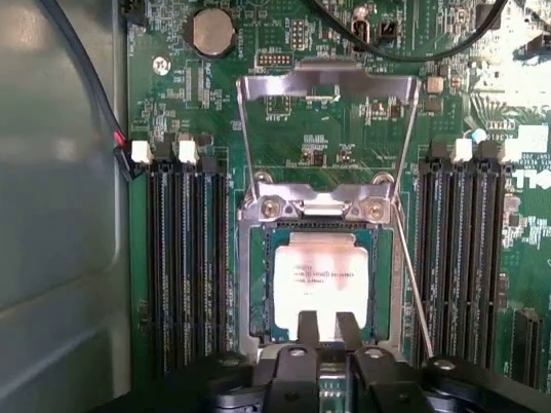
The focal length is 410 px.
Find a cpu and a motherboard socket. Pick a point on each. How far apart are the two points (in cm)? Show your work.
Cpu: at (319, 279), depth ≈ 18.4 cm
Motherboard socket: at (258, 282), depth ≈ 19.1 cm
Offset in the image plane ≈ 2.9 cm
Depth offset = 19.1 - 18.4 = 0.7 cm
Distance = √(offset in the image plane² + depth offset²) = √(2.9² + 0.7²) = 3.0 cm
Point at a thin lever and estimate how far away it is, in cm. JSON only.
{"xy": [412, 282], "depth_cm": 18.7}
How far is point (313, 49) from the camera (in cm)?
18.4
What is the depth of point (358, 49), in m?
0.18
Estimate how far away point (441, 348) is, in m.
0.19
